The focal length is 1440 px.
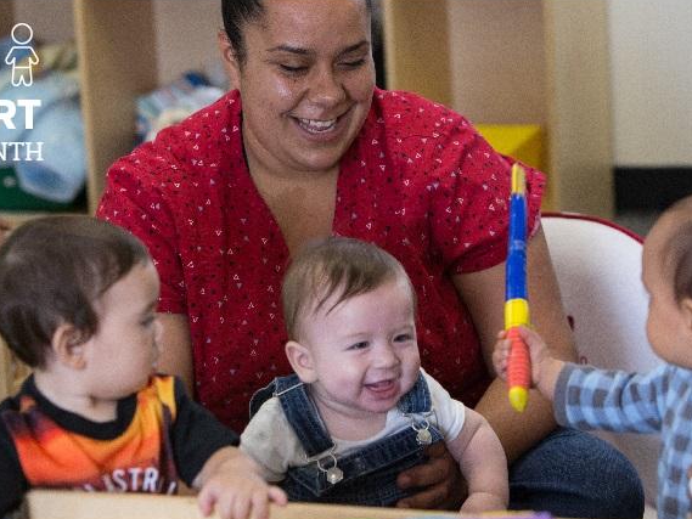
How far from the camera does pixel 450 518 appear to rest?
1190mm

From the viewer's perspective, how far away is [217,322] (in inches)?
70.4

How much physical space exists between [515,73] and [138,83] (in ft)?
3.43

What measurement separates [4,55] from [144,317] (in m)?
2.60

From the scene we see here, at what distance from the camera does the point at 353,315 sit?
1.54 m

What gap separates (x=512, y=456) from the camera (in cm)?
177

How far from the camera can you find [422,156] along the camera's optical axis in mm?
1825

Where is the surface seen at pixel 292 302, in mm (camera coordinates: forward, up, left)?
(1598, -47, 59)

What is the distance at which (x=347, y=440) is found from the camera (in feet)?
5.24

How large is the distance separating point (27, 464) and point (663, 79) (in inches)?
127

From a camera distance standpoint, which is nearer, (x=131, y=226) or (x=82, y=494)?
(x=82, y=494)

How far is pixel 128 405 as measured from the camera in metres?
1.34

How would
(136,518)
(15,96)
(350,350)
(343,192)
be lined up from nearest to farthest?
(136,518)
(350,350)
(343,192)
(15,96)

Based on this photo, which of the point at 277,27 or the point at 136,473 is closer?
the point at 136,473

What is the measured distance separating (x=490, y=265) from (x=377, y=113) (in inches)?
9.8

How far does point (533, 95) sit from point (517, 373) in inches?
109

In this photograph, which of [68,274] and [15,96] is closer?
[68,274]

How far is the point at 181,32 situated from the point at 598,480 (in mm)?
2481

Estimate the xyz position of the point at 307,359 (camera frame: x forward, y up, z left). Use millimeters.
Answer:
(1594, -110, 43)

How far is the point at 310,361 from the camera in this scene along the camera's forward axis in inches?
62.6

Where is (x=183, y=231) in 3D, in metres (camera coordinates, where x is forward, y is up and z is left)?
(1.77, 0.03, 0.20)

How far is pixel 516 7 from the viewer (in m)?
4.01

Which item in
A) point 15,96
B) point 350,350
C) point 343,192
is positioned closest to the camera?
point 350,350
